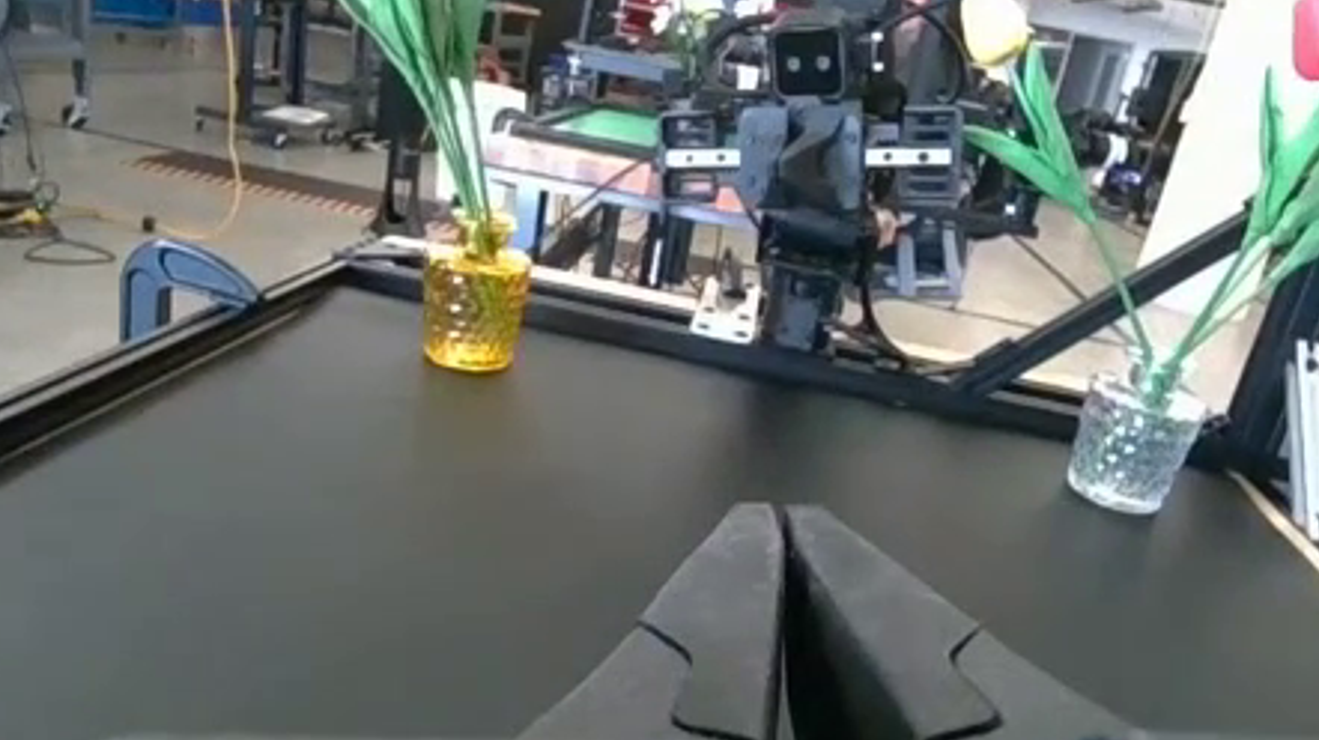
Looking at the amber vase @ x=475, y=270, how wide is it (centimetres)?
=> ~6.6 cm
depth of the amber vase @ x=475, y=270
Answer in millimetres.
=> ~627 mm
